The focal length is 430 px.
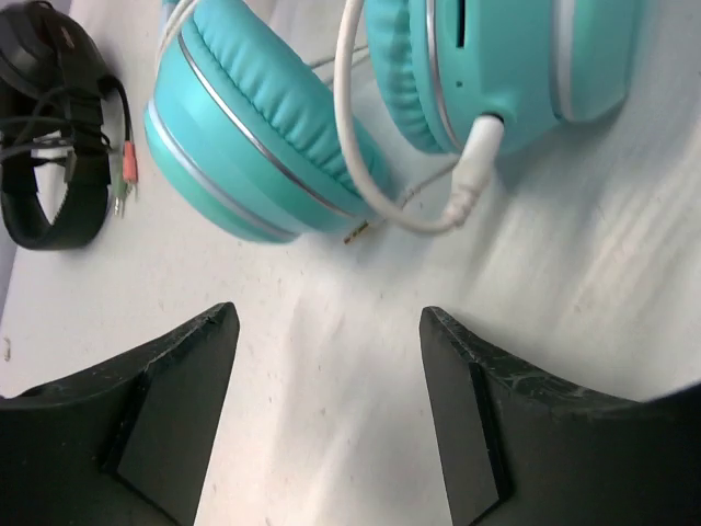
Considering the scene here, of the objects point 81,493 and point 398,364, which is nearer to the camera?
point 81,493

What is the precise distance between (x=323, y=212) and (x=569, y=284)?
0.076m

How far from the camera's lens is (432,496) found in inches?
5.85

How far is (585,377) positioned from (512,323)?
2.5 centimetres

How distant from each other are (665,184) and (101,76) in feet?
1.228

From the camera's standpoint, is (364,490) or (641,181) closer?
(641,181)

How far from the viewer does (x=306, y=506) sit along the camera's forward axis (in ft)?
0.613

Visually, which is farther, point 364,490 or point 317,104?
point 364,490

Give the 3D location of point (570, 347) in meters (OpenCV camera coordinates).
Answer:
(0.066, 0.024, 0.124)

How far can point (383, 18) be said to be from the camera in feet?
0.299

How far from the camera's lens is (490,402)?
0.080 meters

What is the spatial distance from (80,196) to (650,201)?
354 millimetres

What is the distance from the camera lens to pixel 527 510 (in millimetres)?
70

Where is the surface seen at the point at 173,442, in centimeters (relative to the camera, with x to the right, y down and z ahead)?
(-3.9, 4.0, 9.8)

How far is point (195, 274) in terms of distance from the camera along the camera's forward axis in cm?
25.7

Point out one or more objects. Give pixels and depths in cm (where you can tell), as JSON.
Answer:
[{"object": "teal ear cups", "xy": [257, 121], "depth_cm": 12.1}, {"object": "thin white cable", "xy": [348, 110]}]

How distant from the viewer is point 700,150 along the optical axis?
0.355 feet

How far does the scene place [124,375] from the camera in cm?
8.5
